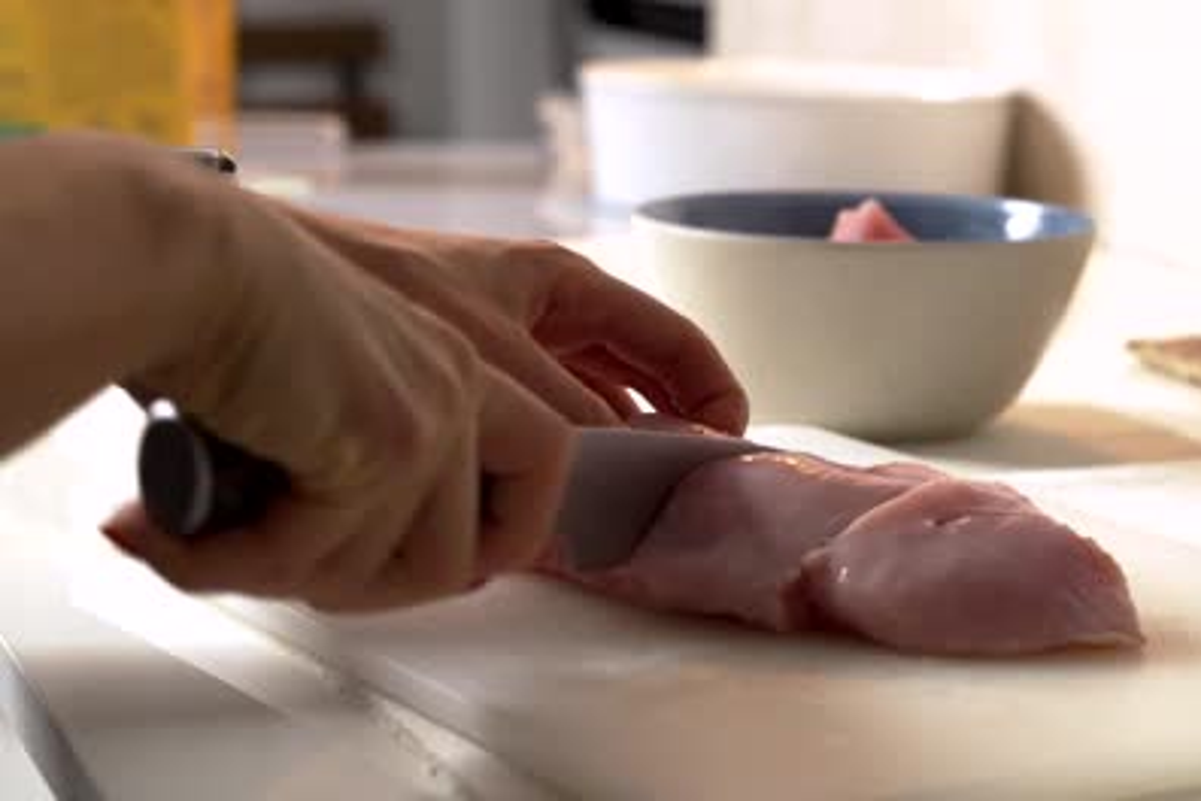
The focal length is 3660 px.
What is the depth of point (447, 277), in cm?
108.3
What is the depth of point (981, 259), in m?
1.313
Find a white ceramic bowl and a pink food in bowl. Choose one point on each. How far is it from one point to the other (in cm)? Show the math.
White ceramic bowl: pixel (871, 301), depth: about 131.9 cm
Pink food in bowl: pixel (868, 226), depth: about 138.7 cm
Gap across the image: about 3.1 cm
Depth gap = 138.7 - 131.9 = 6.8 cm
Straight-line distance = sqrt(gap across the image^2 + depth gap^2) = sqrt(3.1^2 + 6.8^2) = 7.5 cm
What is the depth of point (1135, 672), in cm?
106.0
